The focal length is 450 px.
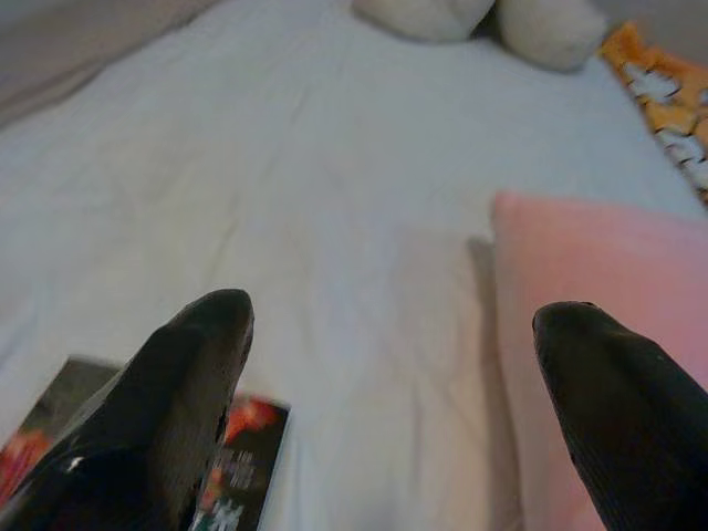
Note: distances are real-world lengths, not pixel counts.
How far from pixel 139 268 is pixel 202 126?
22.2 cm

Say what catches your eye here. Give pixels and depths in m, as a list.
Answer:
- book [238,465]: 0.253 m

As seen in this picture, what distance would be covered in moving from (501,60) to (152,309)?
2.586 feet

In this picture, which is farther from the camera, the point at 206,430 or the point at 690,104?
the point at 690,104

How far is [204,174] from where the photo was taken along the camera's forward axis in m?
0.45

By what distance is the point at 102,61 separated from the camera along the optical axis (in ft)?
1.81

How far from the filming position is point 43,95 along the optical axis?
0.48 m

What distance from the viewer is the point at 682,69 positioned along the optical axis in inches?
36.63

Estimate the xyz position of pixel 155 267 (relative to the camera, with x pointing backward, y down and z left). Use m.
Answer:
(-0.356, 0.000, 0.160)

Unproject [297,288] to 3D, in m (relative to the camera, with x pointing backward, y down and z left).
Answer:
(-0.368, 0.018, 0.049)

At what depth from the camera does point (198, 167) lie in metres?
0.45

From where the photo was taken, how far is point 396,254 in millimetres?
417

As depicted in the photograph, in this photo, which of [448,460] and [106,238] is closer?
[448,460]

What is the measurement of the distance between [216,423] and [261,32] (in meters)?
0.80

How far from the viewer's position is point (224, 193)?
43.4 cm

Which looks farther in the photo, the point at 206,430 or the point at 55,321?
the point at 55,321

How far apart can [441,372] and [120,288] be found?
0.25 meters

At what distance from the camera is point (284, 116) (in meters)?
0.55
